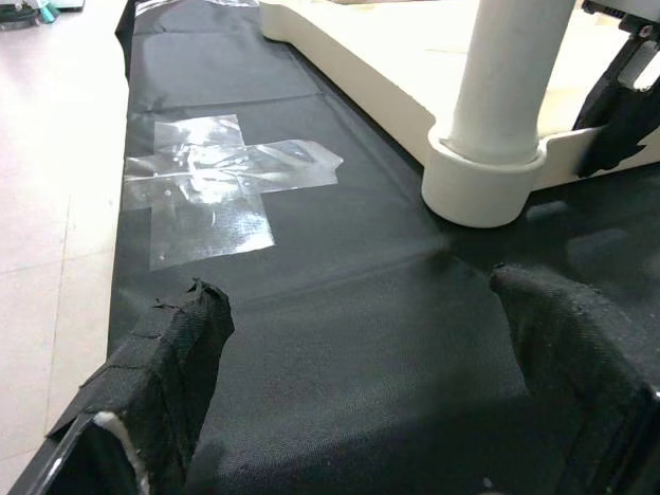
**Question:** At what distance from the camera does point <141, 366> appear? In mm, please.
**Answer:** 68mm.

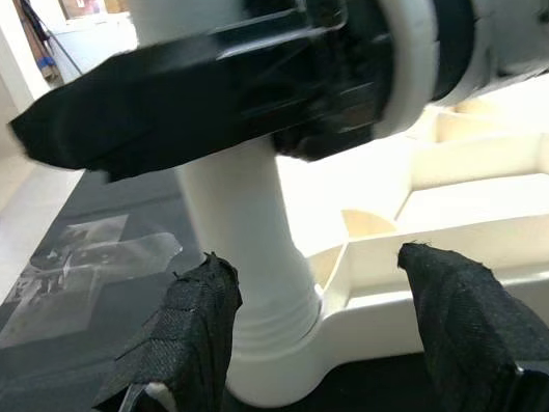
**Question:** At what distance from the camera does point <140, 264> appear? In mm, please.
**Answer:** 315mm.

